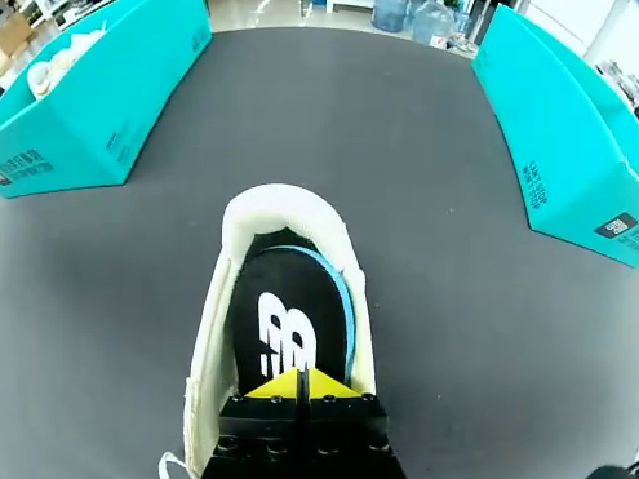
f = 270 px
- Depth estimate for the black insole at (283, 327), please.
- around 10.4 cm
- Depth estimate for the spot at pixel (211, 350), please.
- around 10.3 cm
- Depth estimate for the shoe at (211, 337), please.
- around 10.5 cm
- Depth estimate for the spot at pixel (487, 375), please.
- around 17.3 cm
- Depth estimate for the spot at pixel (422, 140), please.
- around 25.2 cm
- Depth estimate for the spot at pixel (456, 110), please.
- around 27.7 cm
